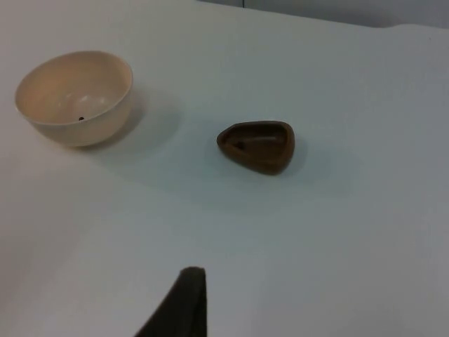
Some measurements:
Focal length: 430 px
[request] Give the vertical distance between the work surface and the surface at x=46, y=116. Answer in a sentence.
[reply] Measured up from the work surface, the surface at x=46, y=116 is at 2.5 cm.
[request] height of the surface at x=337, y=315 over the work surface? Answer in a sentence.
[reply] Relative to the work surface, the height of the surface at x=337, y=315 is 0.0 cm.
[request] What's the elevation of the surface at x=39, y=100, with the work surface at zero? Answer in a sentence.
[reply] The surface at x=39, y=100 is 4.2 cm above the work surface.
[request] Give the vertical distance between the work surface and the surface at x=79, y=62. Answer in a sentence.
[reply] Relative to the work surface, the height of the surface at x=79, y=62 is 5.9 cm.
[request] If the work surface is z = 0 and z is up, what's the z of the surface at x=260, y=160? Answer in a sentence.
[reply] Relative to the work surface, the height of the surface at x=260, y=160 is 1.6 cm.
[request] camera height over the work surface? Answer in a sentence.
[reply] The camera is 38.7 cm above the work surface.
